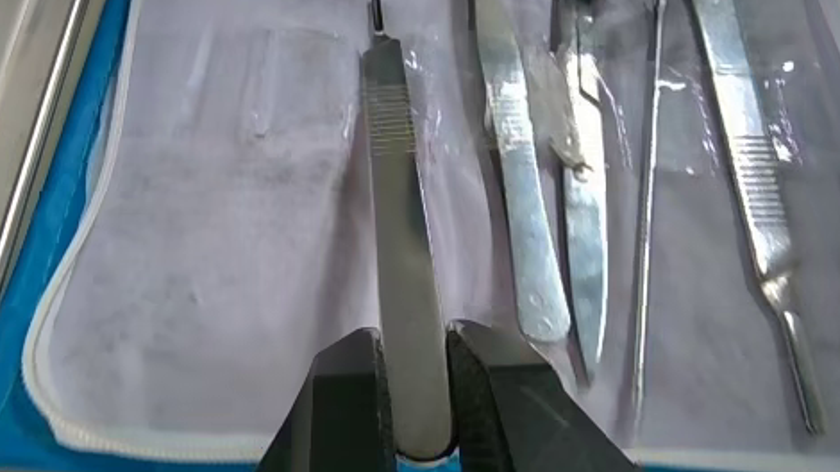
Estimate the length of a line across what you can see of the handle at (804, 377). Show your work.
Real span ≈ 2.3 cm
Edge pixels: (789, 311), (818, 435)
Apparent span = sqrt((818 - 789)^2 + (435 - 311)^2) = 127 px
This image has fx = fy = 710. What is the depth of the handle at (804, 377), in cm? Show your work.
Depth = focal length * real span / apparent span = 710 * 2.3 / 127 = 12.9 cm
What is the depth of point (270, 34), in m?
0.168
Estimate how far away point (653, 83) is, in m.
0.154
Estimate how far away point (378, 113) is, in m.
0.142
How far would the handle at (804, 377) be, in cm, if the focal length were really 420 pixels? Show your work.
Depth = focal length * real span / apparent span = 420 * 2.3 / 127 = 7.6 cm
